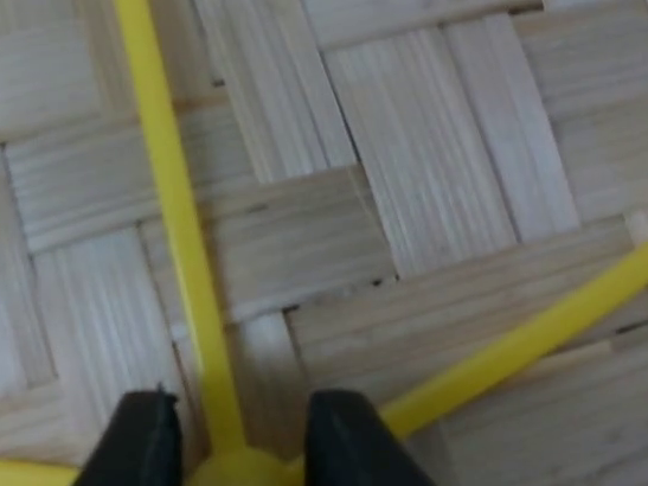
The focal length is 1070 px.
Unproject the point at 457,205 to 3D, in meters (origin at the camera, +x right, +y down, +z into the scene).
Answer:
(0.018, -0.005, 0.148)

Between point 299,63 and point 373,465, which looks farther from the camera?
point 299,63

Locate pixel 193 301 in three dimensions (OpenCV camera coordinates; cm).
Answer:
(-1.7, 0.8, 13.8)

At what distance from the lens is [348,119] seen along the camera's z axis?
0.487ft

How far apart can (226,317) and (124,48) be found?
0.040 m

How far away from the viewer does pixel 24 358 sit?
13.9cm

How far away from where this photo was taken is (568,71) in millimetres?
155

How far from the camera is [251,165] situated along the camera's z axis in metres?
0.145

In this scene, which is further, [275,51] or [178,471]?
[275,51]

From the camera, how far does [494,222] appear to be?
148 mm

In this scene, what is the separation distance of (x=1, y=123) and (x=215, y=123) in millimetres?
30

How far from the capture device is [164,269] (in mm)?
141

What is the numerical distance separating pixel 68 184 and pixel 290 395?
4.1 centimetres

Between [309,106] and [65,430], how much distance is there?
54 millimetres

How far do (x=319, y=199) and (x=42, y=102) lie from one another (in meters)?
0.041

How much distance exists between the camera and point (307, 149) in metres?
0.147

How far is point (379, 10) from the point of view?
151mm

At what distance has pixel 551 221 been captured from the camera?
149mm

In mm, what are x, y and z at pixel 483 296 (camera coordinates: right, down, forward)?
(21, 7, 145)

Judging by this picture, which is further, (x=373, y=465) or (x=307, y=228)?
(x=307, y=228)
